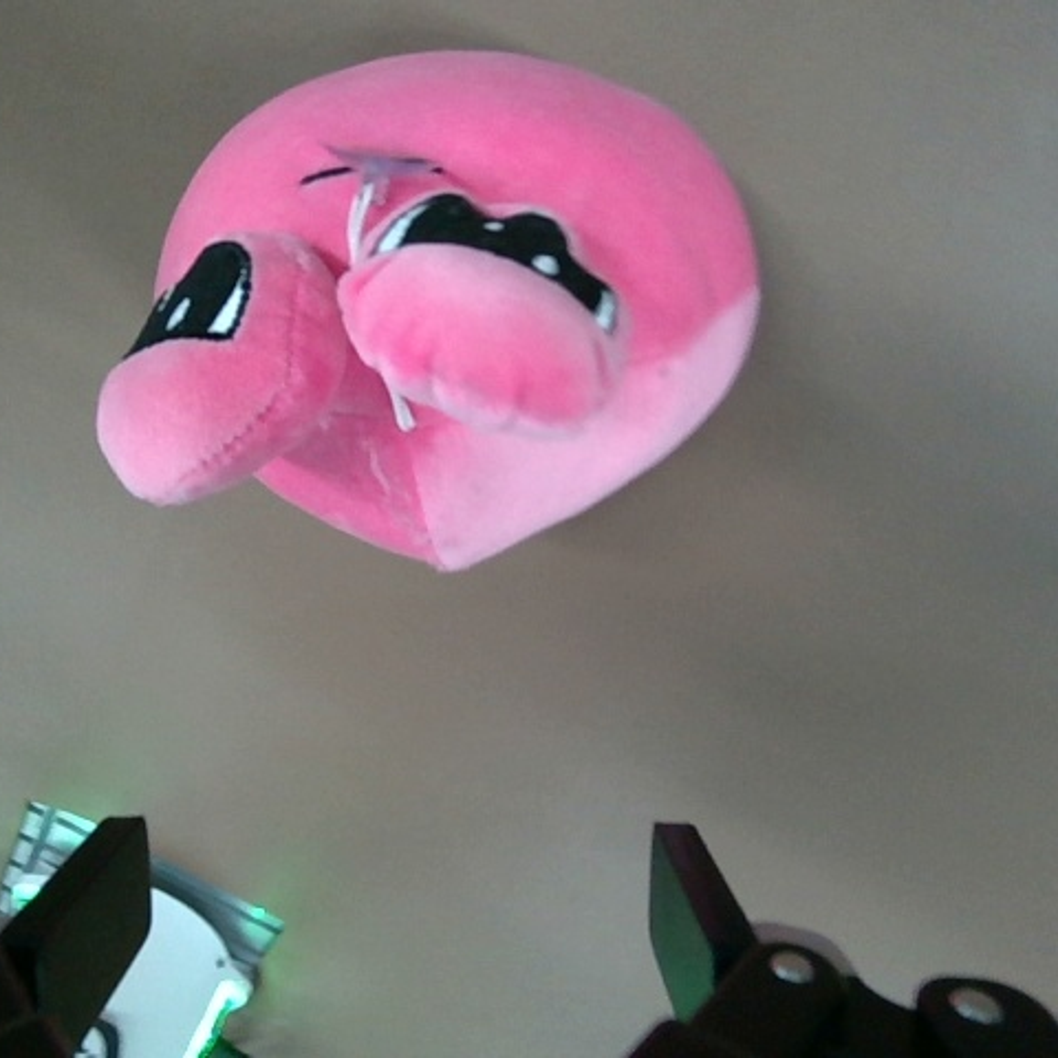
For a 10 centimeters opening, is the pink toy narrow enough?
no
